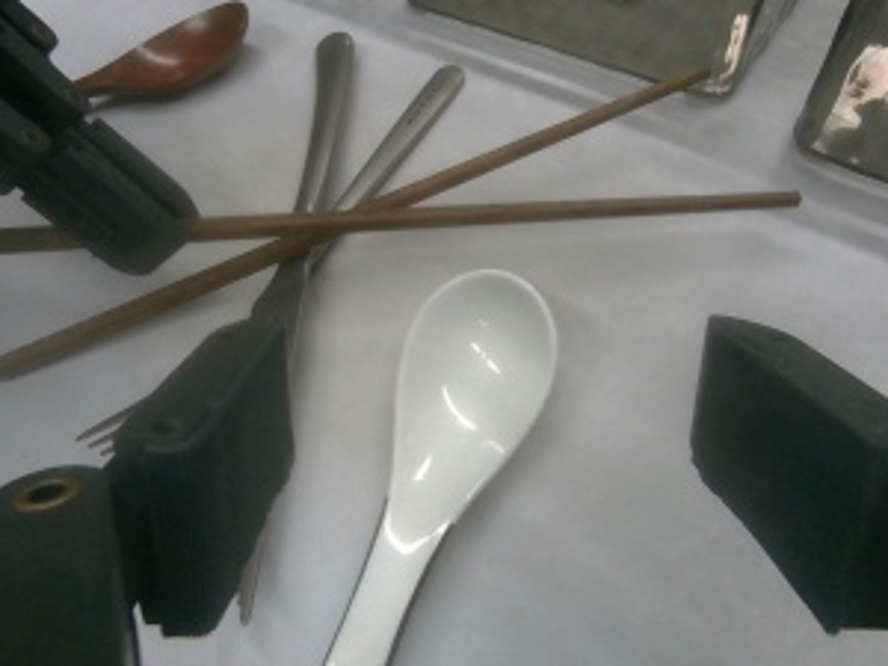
[request] How long is the brown wooden spoon at x=187, y=51 at its longest point?
[1] 7.1 cm
[2] 11.9 cm
[reply] 1
[request] which is deeper the white spoon at x=481, y=344 or the brown wooden spoon at x=187, y=51
[1] the brown wooden spoon
[2] the white spoon
[reply] 1
